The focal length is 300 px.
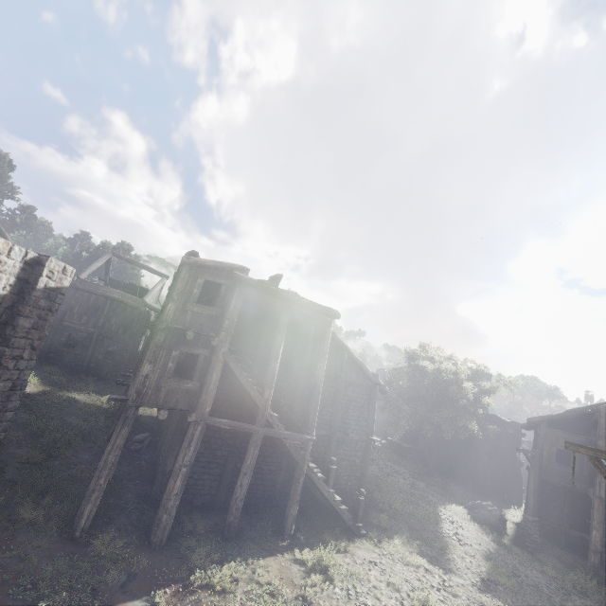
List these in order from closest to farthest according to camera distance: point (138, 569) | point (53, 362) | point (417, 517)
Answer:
point (138, 569) < point (417, 517) < point (53, 362)

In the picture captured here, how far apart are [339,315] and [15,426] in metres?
15.2

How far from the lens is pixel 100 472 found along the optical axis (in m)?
9.41

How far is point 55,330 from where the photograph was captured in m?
20.4

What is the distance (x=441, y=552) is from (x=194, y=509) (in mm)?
11130

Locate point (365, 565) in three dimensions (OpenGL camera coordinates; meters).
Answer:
(2.36, -9.86, -11.38)

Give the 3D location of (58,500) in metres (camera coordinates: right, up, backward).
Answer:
(-8.30, -6.69, -10.27)

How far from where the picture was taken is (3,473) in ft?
34.7

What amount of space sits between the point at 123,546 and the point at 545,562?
2004 cm

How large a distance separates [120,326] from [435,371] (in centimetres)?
2520

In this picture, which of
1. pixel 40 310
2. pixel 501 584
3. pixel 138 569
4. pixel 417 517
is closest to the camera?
pixel 138 569

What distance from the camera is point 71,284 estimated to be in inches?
829

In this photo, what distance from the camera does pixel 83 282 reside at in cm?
2141

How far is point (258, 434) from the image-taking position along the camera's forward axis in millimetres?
11719

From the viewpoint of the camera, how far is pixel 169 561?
9.30 m

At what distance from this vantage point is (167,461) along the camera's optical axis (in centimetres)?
1211

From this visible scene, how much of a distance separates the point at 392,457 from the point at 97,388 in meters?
24.5

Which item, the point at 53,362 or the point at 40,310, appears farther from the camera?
the point at 53,362

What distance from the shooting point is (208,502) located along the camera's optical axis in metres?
12.7

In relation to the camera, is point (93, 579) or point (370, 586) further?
point (370, 586)

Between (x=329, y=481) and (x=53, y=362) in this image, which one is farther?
(x=53, y=362)

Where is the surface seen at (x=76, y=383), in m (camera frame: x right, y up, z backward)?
(-14.15, -5.05, -18.91)

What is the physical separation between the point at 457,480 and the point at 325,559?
78.9 feet
